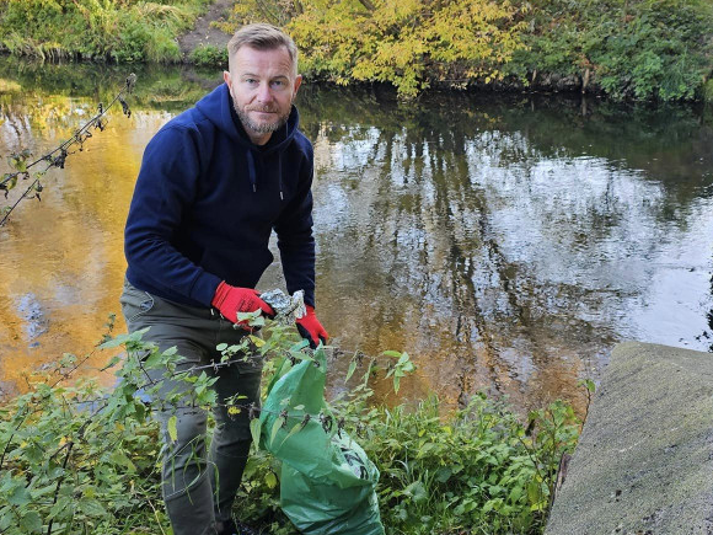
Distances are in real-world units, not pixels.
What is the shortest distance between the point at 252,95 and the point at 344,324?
3546mm

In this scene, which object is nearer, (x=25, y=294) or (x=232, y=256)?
(x=232, y=256)

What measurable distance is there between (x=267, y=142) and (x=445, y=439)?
1.57 metres

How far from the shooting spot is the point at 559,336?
5765 millimetres

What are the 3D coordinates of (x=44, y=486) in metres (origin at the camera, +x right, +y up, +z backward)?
(-0.82, -0.57, -2.13)

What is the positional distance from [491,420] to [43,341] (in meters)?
3.37

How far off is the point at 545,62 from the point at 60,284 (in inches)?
486

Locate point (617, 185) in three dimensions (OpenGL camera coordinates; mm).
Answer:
(3453, 1089, -9893)

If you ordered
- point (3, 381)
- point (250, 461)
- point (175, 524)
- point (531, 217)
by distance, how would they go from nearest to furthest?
point (175, 524) → point (250, 461) → point (3, 381) → point (531, 217)

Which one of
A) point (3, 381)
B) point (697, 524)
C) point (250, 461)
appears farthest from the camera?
point (3, 381)

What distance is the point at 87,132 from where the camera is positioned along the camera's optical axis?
8.64 ft

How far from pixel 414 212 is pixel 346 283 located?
2.37 meters

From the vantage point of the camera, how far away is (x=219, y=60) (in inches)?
810

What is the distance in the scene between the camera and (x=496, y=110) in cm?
1488

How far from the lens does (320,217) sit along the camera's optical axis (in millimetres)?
8605

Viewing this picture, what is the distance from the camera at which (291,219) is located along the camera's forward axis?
9.80ft

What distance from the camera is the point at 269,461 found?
3.28 metres

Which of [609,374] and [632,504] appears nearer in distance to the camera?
[632,504]

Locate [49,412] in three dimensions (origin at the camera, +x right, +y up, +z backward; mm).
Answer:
(-1026, -483, -2692)

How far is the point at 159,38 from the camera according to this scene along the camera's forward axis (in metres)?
21.7

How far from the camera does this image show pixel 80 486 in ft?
7.51

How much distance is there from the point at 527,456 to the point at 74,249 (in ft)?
17.7

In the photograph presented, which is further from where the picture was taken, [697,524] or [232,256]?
[232,256]
